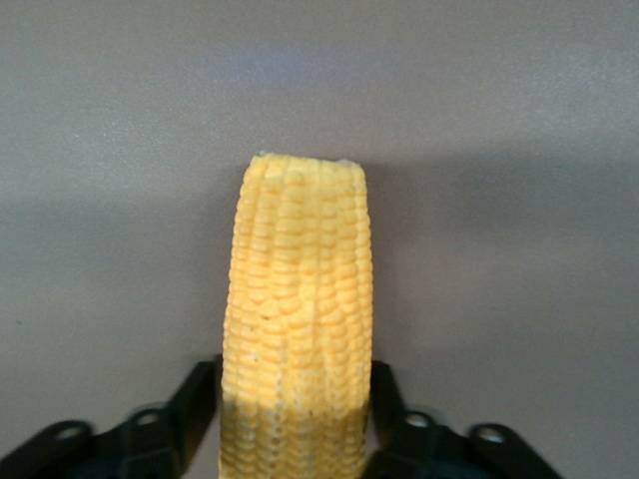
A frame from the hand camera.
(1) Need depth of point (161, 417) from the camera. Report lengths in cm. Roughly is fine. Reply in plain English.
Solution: From where the picture was taken, point (161, 417) is about 11 centimetres away.
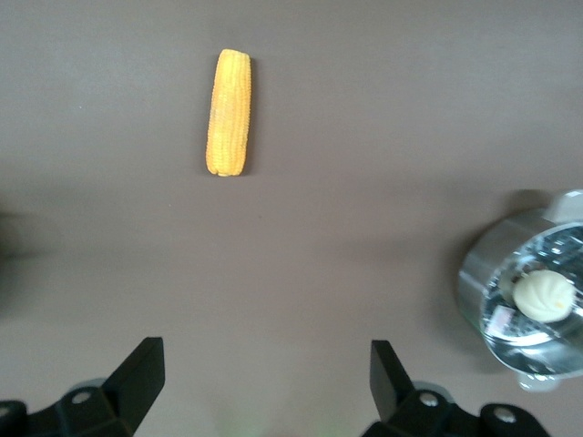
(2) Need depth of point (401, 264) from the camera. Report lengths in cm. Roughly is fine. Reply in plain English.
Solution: From where the picture was taken, point (401, 264) is about 54 centimetres away.
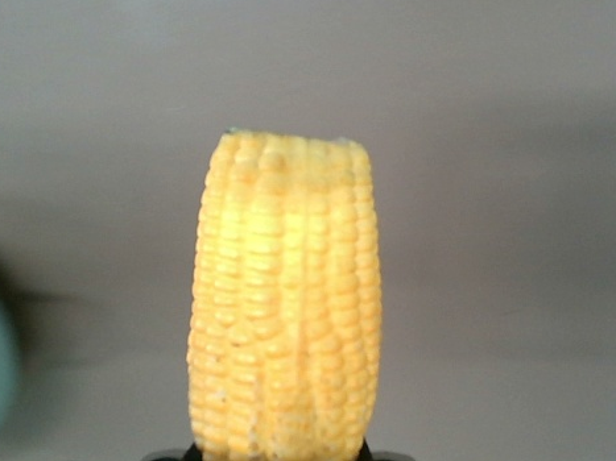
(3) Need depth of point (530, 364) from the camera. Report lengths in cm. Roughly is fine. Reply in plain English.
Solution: From where the picture was taken, point (530, 364) is about 39 centimetres away.
